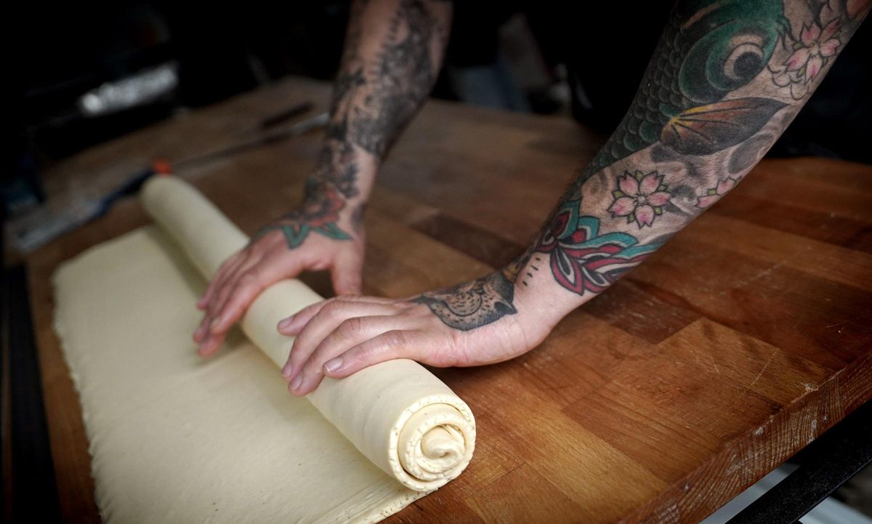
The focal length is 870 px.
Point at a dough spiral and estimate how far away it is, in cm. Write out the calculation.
Location: (357, 401)
Edge pixels: (144, 187), (458, 472)
Size in pixels = √((458 − 144)² + (472 − 187)²) = 424 px
Physical size ≈ 37.0 cm
Distance from the camera = focal length × physical size / size in pixels = 870 × 37.0 / 424 = 75.9 cm
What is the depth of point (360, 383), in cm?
77.3
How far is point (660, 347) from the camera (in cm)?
84.2
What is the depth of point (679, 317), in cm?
87.9
